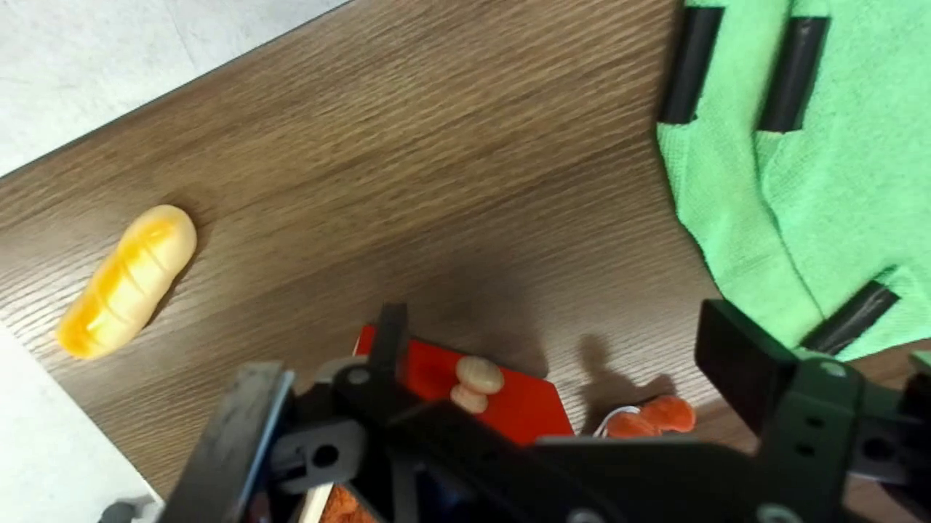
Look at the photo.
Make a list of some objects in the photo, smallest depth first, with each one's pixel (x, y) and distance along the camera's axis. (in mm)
black tape strip: [692, 59]; 222 mm
black tape strip: [792, 83]; 225 mm
green cloth: [788, 228]; 257 mm
toy bread roll: [121, 297]; 259 mm
black tape strip: [861, 311]; 270 mm
beige knob: [481, 375]; 277 mm
red box: [527, 408]; 278 mm
orange toy food: [666, 412]; 289 mm

